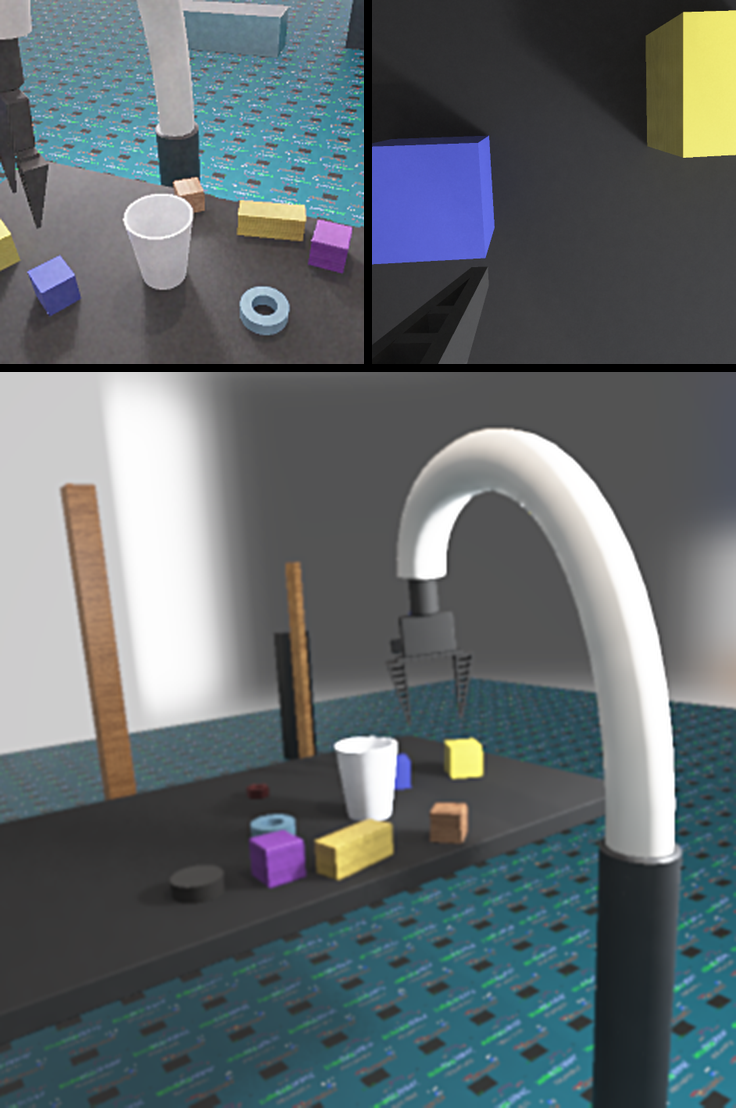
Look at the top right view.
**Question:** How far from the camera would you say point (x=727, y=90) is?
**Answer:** Approx. 16.3cm.

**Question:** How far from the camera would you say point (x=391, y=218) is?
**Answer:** Approx. 17.1cm.

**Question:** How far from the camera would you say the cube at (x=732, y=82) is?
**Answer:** Approx. 16.3cm.

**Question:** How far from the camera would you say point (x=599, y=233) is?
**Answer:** Approx. 22.5cm.

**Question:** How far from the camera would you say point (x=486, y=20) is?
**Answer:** Approx. 20.5cm.

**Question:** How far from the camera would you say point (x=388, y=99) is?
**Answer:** Approx. 20.8cm.

